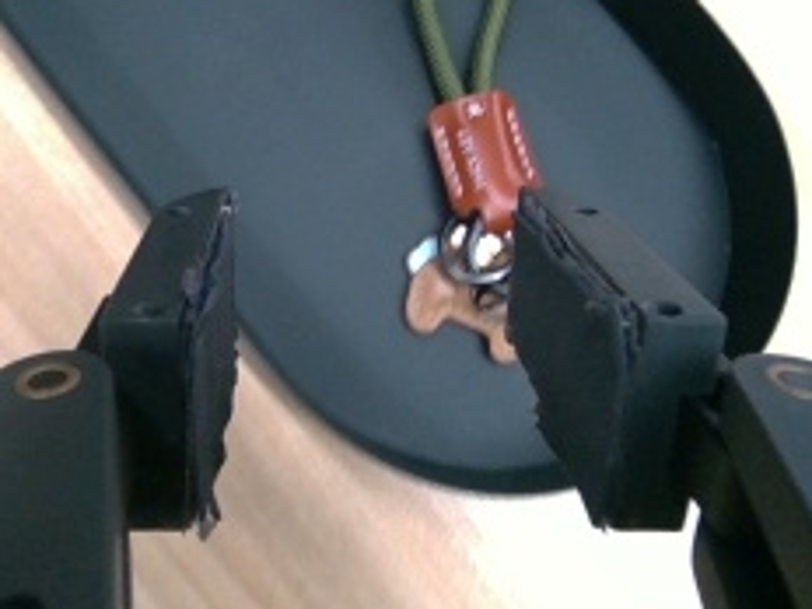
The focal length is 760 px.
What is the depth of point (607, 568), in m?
0.211
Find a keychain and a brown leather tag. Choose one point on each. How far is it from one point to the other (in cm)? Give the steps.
Keychain: pixel (456, 264), depth ~ 21.8 cm
Brown leather tag: pixel (477, 141), depth ~ 22.0 cm
Offset across the image ~ 3.6 cm
Depth offset = 22.0 - 21.8 = 0.2 cm
Distance = sqrt(offset across the image**2 + depth offset**2) = sqrt(3.6**2 + 0.2**2) = 3.6 cm
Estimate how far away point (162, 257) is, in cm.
8.4
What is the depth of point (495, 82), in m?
0.234
